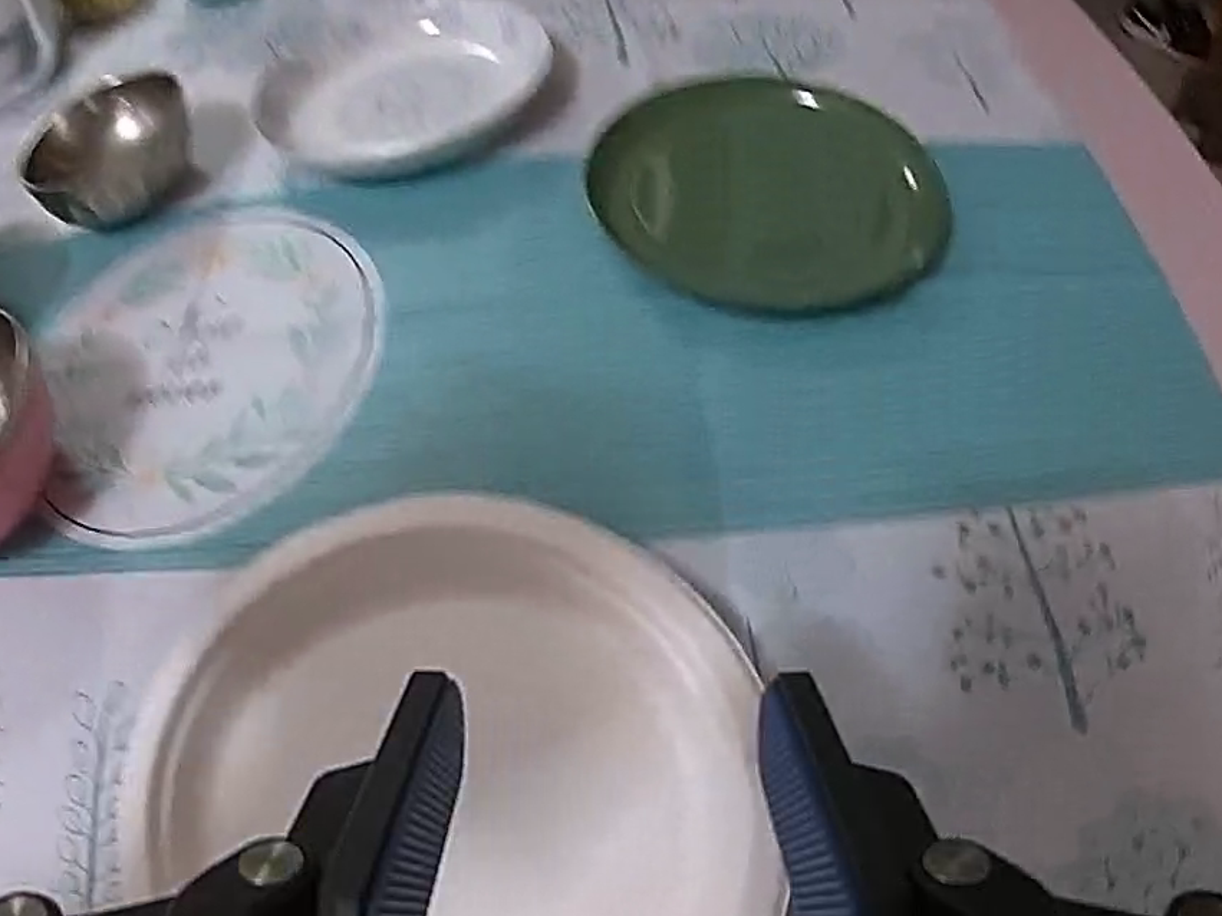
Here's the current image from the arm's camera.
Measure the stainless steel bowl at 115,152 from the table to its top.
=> 5.4 centimeters
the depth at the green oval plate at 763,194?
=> 41.8 centimeters
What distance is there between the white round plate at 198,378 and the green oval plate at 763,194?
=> 28.8 centimeters
